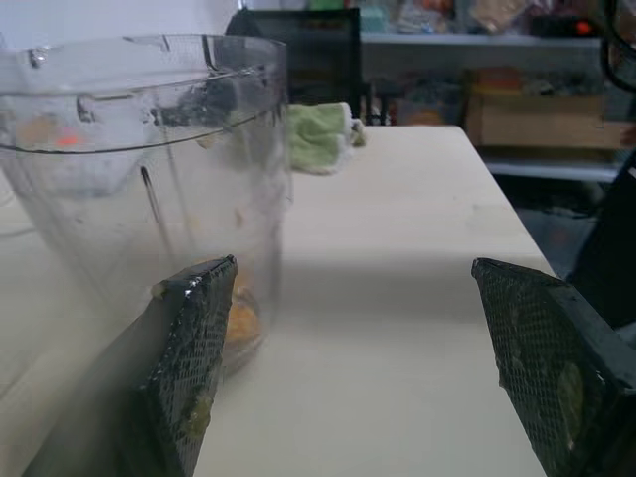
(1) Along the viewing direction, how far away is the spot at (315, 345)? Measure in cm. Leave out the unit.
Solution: 26.1
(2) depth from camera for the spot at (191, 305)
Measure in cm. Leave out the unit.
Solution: 7.2
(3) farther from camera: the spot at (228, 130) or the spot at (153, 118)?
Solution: spot at (228, 130)
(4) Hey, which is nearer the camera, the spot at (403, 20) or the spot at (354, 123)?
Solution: spot at (354, 123)
